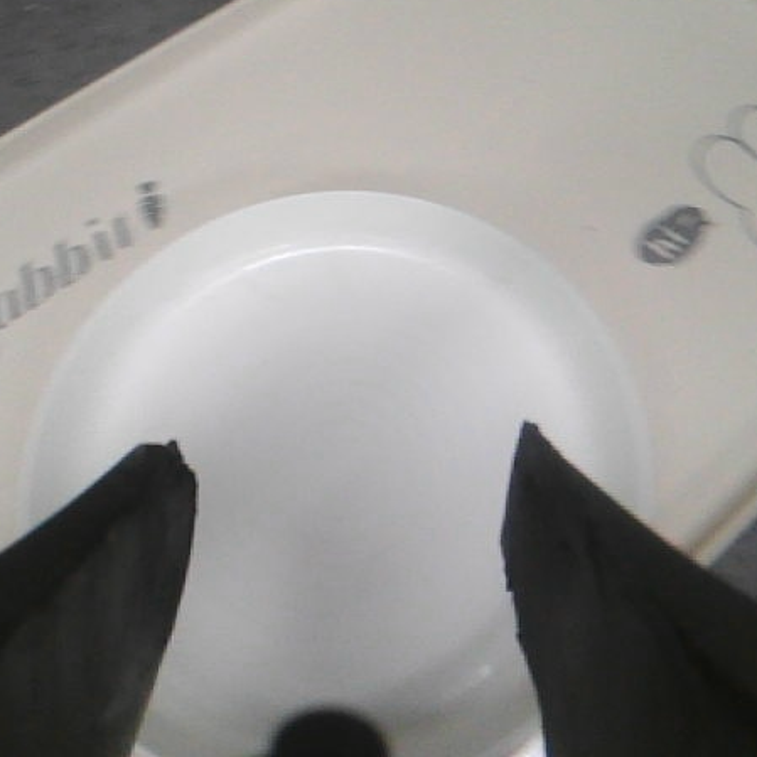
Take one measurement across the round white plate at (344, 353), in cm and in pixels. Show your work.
Physical span ≈ 15.9 cm
Opposite edges: (335, 193), (335, 705)
Span in pixels = 705 - 193 = 512 px
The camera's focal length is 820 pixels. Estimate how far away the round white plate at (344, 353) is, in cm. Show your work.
Depth = focal length × physical span / span in pixels = 820 × 15.9 / 512 = 25.5 cm
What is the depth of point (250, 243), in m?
0.281
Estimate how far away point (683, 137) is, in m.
0.323
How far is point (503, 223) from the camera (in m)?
0.304
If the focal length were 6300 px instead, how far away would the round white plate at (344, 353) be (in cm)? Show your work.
Depth = focal length × physical span / span in pixels = 6300 × 15.9 / 512 = 195.6 cm
